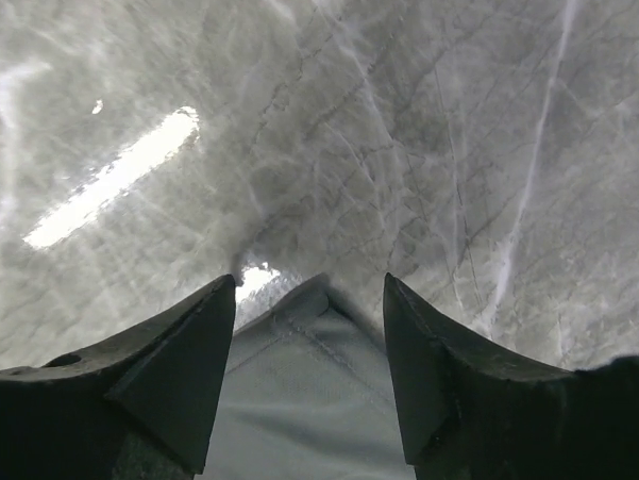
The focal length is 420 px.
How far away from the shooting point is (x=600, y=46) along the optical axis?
0.409ft

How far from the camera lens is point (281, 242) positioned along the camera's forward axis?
0.486 feet

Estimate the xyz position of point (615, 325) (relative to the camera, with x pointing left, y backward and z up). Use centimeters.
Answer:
(-12.2, -17.0, -3.5)

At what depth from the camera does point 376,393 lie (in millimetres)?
180

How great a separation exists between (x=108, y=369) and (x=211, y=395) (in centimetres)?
5.4

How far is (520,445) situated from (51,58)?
146 millimetres

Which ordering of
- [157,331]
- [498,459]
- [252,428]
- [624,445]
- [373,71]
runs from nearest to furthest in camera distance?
[624,445]
[498,459]
[157,331]
[373,71]
[252,428]

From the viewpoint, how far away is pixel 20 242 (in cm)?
14.4

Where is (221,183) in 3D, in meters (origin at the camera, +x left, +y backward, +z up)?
(0.032, -0.138, 0.019)

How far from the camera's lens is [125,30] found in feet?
0.39

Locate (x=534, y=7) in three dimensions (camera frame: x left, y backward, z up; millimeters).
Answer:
(-63, -120, 68)

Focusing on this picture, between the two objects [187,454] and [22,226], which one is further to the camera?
[22,226]

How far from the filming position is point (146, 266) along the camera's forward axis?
15.0 centimetres

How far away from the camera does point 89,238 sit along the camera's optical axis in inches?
5.68

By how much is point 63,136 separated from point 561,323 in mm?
194

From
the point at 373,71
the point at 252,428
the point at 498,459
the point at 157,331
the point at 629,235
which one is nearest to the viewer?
the point at 498,459

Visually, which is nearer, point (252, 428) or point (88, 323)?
point (88, 323)

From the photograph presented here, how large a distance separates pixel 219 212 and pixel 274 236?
21 mm

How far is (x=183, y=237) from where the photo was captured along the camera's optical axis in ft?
0.48

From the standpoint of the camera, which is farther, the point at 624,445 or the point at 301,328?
the point at 301,328

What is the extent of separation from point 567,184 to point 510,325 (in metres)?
0.06

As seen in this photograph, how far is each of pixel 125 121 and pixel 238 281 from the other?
0.07 m

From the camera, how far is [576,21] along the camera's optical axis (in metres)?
0.12
